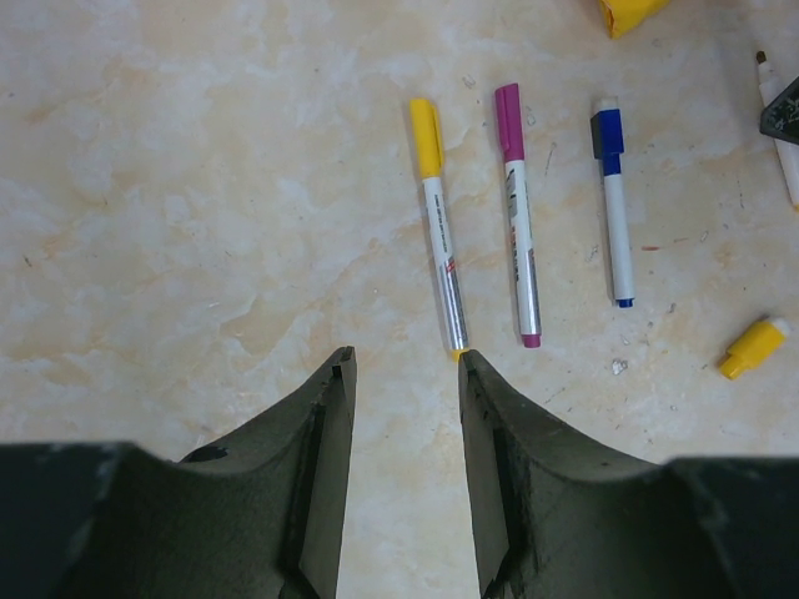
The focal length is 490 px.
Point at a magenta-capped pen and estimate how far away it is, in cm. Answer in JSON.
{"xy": [508, 102], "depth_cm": 25.3}
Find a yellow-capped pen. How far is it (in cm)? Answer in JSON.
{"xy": [422, 111], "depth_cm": 25.4}
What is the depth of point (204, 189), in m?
0.267
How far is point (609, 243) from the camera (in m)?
0.266
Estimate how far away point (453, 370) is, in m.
0.270
